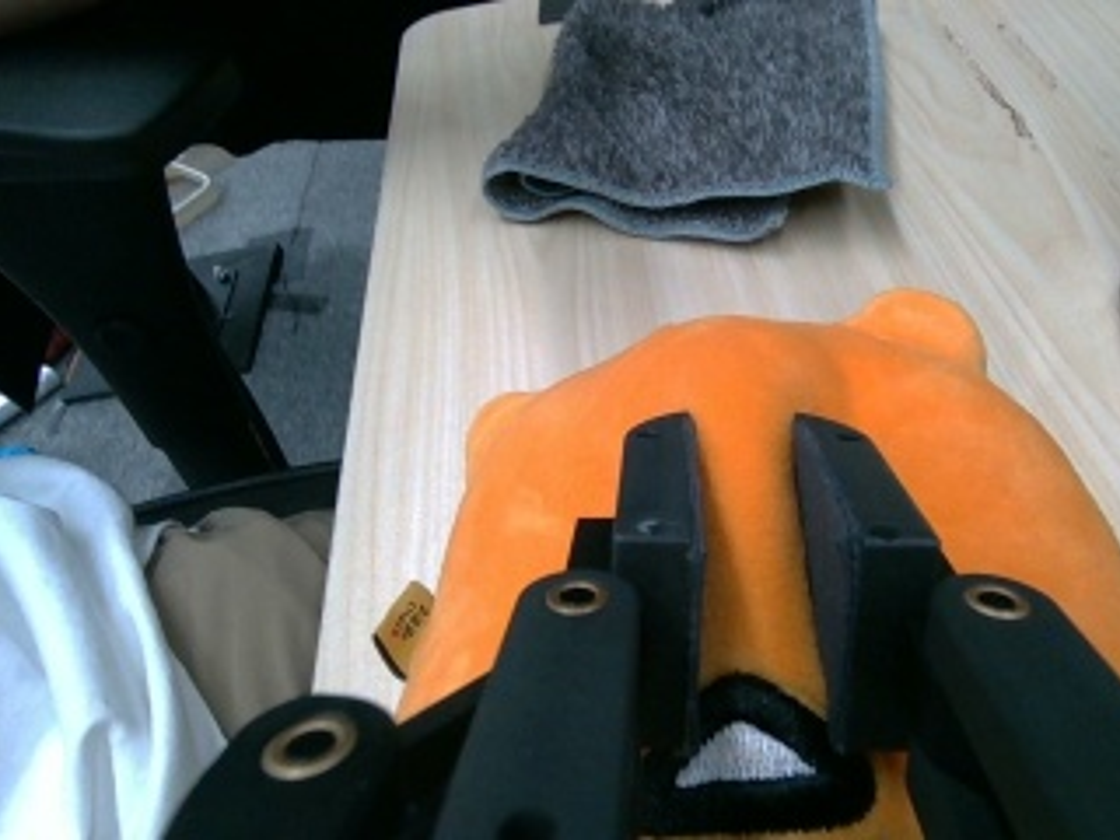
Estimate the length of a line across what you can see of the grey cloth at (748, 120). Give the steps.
Real size ~ 13.7 cm
Opposite edges: (526, 120), (883, 120)
Size in the image = 883 - 526 = 357 px
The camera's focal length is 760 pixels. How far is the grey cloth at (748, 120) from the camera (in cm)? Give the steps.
Depth = focal length * real size / size in the image = 760 * 13.7 / 357 = 29.2 cm
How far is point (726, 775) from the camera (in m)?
0.07
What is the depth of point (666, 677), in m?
0.07
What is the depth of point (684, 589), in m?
0.07
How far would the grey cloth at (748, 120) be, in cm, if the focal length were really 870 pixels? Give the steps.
Depth = focal length * real size / size in the image = 870 * 13.7 / 357 = 33.4 cm
